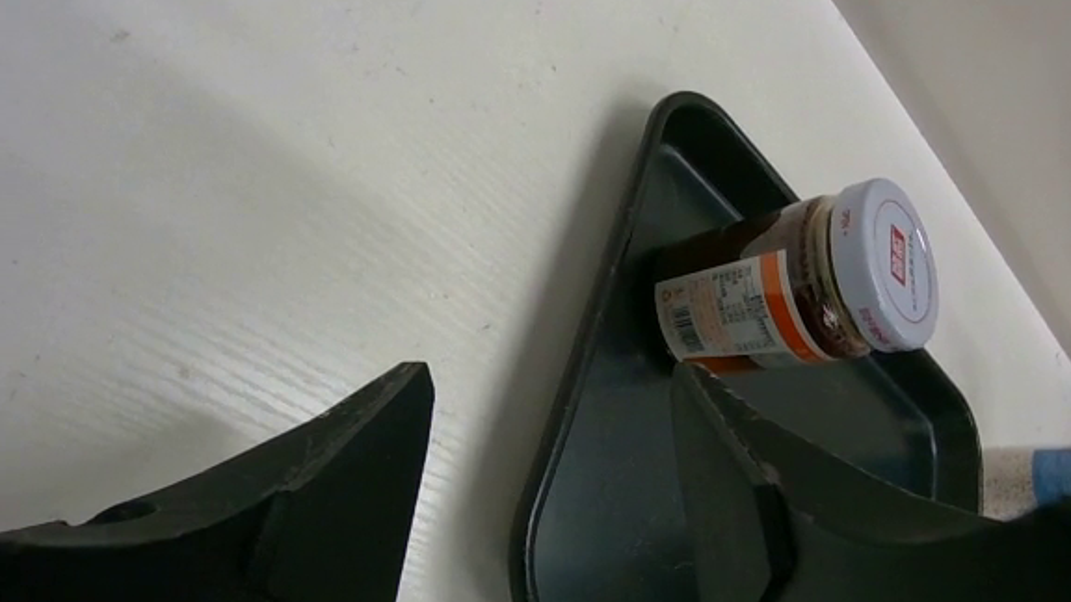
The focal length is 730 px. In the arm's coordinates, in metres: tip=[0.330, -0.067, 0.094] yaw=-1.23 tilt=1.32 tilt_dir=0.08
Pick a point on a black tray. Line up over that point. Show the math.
Black tray: pixel (614, 567)
Spot straight below the gripper: (355, 424)
Error right in the picture ≈ 0.105 m
Error up in the picture ≈ -0.040 m
Picture right, in the arm's axes = (cos(yaw), sin(yaw)) = (cos(-1.23), sin(-1.23)) = (0.334, -0.942)
Picture up, in the arm's axes = (-sin(yaw), cos(yaw)) = (0.942, 0.334)
Move = error right × picture right + error up × picture up = 0.105 × (0.334, -0.942) + (-0.040) × (0.942, 0.334) = (-0.003, -0.112) m
New position = tip + move = (0.330, -0.067) + (-0.003, -0.112) = (0.327, -0.179) m
Distance to move = √((-0.003)² + (-0.112)²) = 0.112 m
Lined up to begin with (within 0.02 m)? 0.112 ≥ 0.02, so no
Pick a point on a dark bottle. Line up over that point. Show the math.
Dark bottle: pixel (791, 288)
Spot straight below the gripper: (355, 424)
Error right in the picture ≈ 0.120 m
Error up in the picture ≈ 0.052 m
Picture right, in the arm's axes = (cos(yaw), sin(yaw)) = (cos(-1.23), sin(-1.23)) = (0.334, -0.942)
Picture up, in the arm's axes = (-sin(yaw), cos(yaw)) = (0.942, 0.334)
Move = error right × picture right + error up × picture up = 0.120 × (0.334, -0.942) + 0.052 × (0.942, 0.334) = (0.089, -0.096) m
New position = tip + move = (0.330, -0.067) + (0.089, -0.096) = (0.419, -0.163) m
Distance to move = √(0.089² + (-0.096)²) = 0.131 m
Lined up to begin with (within 0.02 m)? 0.131 ≥ 0.02, so no
